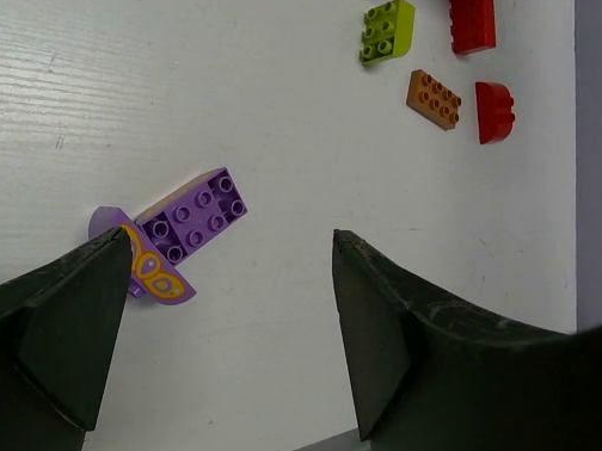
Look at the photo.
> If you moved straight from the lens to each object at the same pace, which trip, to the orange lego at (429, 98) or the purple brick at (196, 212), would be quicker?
The purple brick.
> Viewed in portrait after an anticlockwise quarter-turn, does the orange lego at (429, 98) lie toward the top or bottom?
Top.
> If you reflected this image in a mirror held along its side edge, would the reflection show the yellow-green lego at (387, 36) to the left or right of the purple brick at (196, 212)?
Left.
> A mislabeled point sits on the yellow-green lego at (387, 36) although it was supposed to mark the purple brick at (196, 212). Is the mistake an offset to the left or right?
Right.
